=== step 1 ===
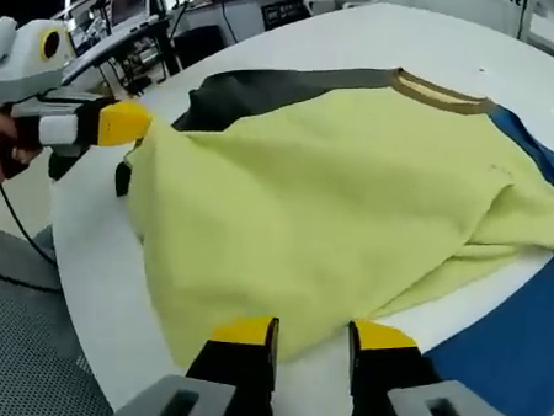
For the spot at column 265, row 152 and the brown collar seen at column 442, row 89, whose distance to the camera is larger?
The brown collar seen at column 442, row 89.
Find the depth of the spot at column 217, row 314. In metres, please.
0.127 m.
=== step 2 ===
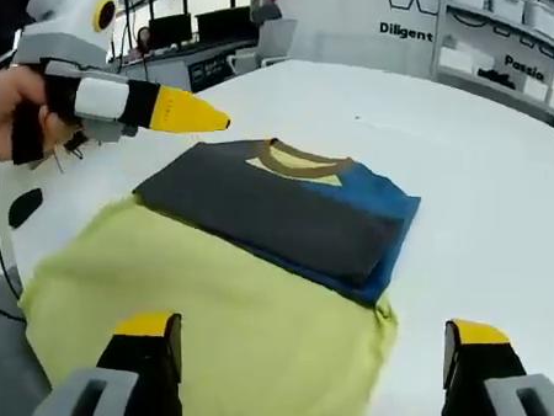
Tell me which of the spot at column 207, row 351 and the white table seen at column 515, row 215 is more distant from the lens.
The white table seen at column 515, row 215.
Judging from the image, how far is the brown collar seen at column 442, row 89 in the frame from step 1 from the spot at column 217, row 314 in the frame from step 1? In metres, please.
0.328 m.
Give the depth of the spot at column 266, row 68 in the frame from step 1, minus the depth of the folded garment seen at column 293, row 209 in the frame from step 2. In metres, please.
0.076 m.
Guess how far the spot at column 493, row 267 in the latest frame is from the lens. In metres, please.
0.194 m.
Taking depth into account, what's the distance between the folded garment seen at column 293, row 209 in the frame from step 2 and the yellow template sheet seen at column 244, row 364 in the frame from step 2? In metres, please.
0.164 m.
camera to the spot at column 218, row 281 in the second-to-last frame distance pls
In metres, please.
0.134 m.
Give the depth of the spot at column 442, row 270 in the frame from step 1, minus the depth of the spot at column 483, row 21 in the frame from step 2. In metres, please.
-1.187 m.
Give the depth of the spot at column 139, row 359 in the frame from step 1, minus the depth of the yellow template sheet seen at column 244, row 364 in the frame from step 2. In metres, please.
-0.036 m.
